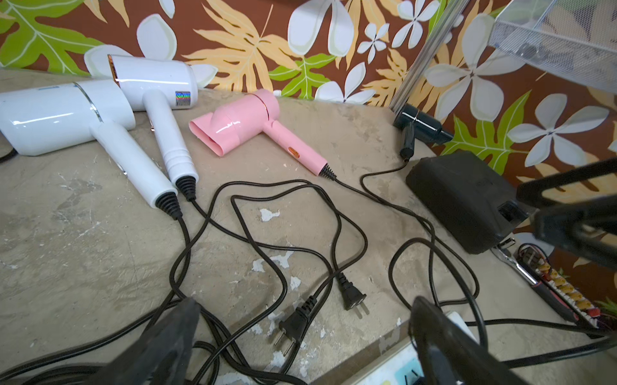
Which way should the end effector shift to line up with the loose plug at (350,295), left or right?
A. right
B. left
A. right
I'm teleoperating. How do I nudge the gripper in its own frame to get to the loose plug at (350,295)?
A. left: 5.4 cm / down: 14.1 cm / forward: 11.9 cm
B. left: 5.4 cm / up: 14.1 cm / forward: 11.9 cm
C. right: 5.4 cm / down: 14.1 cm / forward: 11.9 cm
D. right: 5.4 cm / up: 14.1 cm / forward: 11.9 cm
C. right: 5.4 cm / down: 14.1 cm / forward: 11.9 cm
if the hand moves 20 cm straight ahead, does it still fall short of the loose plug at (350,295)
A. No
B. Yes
A. No
